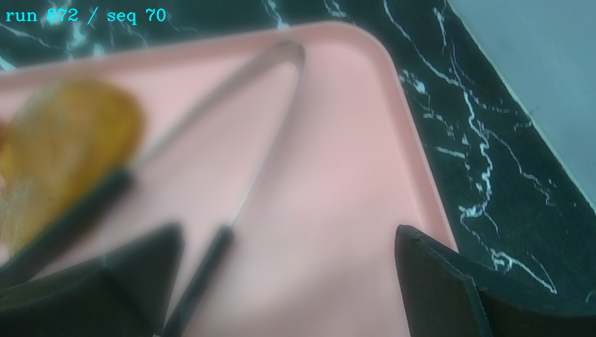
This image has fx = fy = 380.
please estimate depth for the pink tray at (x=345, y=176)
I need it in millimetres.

about 209 millimetres

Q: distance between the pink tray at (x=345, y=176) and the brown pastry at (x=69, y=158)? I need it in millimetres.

about 136 millimetres

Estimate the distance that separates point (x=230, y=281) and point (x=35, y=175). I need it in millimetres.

about 103 millimetres

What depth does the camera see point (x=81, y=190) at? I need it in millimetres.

about 180 millimetres

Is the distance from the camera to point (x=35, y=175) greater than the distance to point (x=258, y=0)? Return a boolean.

false

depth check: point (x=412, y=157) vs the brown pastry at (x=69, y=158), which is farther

point (x=412, y=157)

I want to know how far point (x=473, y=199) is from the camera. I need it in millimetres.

about 214 millimetres

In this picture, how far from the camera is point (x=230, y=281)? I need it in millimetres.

about 187 millimetres

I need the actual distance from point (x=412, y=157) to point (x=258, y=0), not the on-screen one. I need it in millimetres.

about 136 millimetres

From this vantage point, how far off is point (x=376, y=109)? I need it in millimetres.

about 223 millimetres

